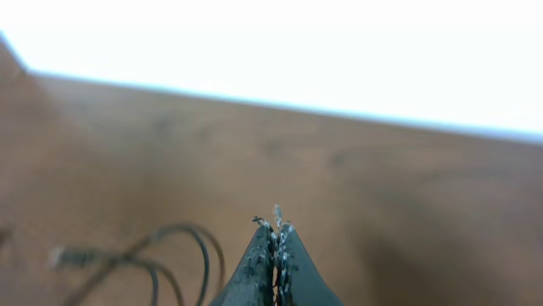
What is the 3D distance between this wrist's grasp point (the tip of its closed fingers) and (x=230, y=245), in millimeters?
209

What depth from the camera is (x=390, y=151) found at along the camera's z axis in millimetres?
360

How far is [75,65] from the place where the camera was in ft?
1.996

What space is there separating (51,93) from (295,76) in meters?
0.555

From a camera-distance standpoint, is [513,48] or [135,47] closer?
[513,48]

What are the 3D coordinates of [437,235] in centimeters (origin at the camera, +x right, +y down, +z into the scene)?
(16.8, 8.3, 27.2)

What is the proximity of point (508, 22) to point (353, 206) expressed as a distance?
9.62 inches

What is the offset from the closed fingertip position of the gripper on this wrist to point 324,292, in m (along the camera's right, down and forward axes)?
(0.012, -0.006, -0.039)

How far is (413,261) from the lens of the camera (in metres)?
0.256

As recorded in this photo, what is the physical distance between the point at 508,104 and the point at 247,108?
0.355 meters

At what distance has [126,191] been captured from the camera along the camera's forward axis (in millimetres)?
362

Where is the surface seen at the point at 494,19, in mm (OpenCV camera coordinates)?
(230, -135, 279)

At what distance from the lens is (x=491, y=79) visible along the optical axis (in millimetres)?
316

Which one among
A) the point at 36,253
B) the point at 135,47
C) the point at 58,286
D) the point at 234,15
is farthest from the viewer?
the point at 135,47

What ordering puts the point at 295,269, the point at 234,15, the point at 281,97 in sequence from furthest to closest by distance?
the point at 281,97, the point at 234,15, the point at 295,269

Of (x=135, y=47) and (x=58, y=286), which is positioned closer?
(x=58, y=286)

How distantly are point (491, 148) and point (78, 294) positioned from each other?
0.498 metres

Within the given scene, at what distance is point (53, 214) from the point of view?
34.6cm

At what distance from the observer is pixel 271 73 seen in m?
0.423

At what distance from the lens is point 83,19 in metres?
0.498

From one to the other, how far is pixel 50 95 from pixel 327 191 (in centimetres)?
62.9

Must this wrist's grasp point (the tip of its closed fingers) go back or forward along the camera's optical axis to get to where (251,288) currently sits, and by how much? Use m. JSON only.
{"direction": "back", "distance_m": 0.038}

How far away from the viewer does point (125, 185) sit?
1.213 ft

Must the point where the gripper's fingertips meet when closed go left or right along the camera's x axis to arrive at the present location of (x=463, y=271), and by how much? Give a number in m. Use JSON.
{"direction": "right", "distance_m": 0.175}

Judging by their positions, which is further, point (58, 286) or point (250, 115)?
point (250, 115)

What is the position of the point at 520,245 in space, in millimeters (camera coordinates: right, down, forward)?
(236, 88, 256)

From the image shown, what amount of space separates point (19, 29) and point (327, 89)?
2.227 ft
